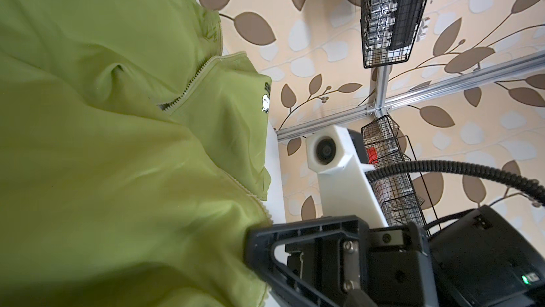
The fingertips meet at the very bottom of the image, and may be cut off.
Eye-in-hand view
**Along the approach vector, what's the offset from the TCP to the green cloth @ x=49, y=50? [cm] Round it.**
13 cm

**Going by the picture from the wrist, should the gripper shift up or shift down to point at the green cloth @ x=49, y=50?**
Up

**From the wrist camera view, is the green cloth @ x=49, y=50 on the gripper's left side? Yes or no?**
Yes

